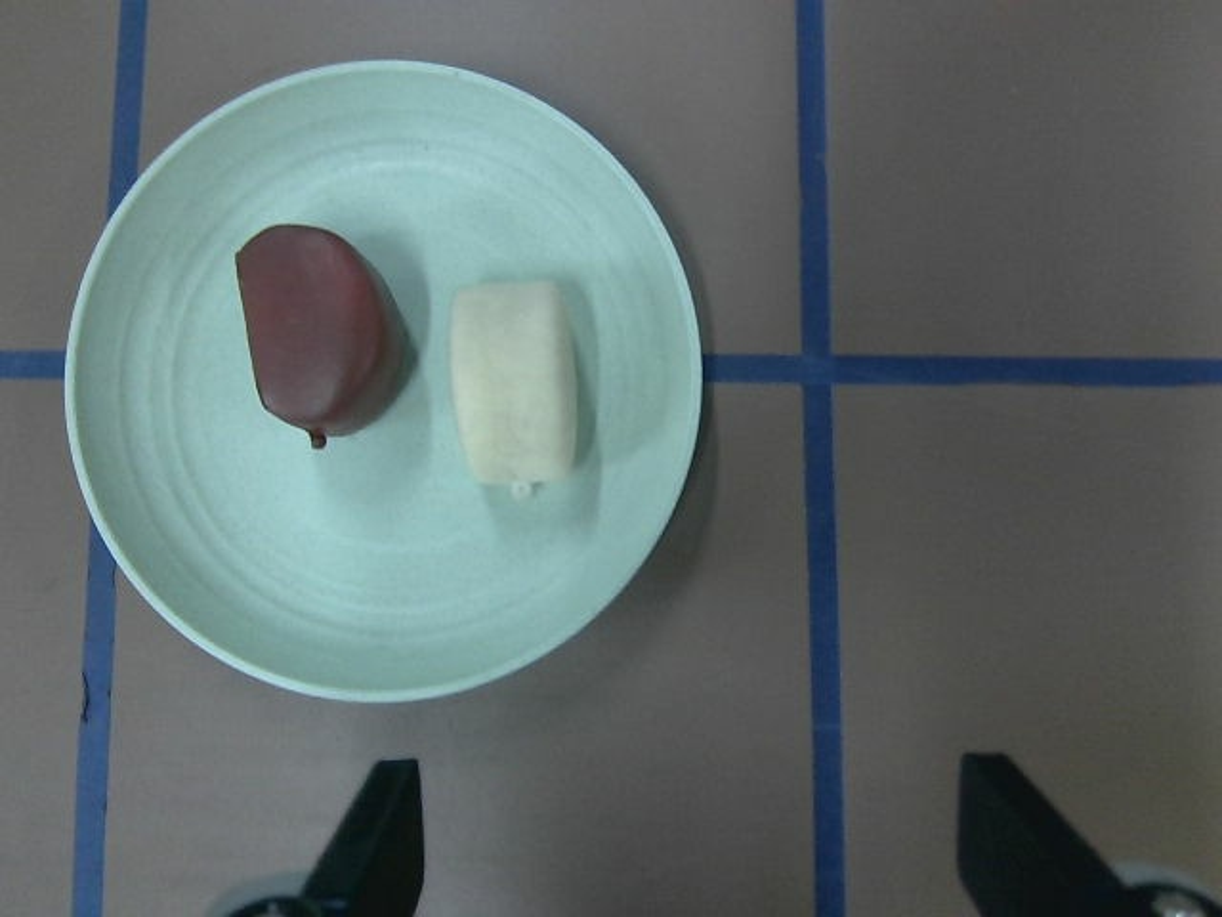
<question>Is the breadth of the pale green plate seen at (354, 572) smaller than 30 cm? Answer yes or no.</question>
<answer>yes</answer>
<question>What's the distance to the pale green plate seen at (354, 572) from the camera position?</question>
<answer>From the viewpoint of this photo, the pale green plate seen at (354, 572) is 11 in away.</answer>
